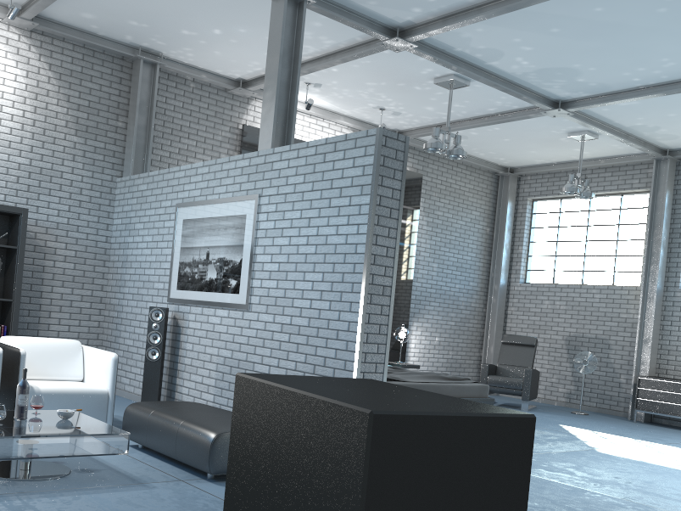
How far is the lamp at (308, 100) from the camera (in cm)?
949.4
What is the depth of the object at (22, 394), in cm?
463.1
